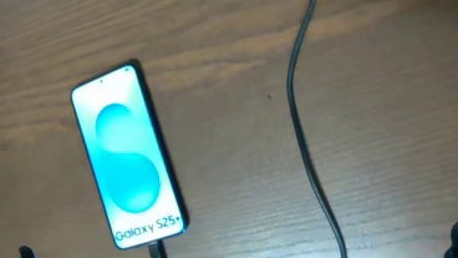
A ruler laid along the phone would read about 0.156 m.
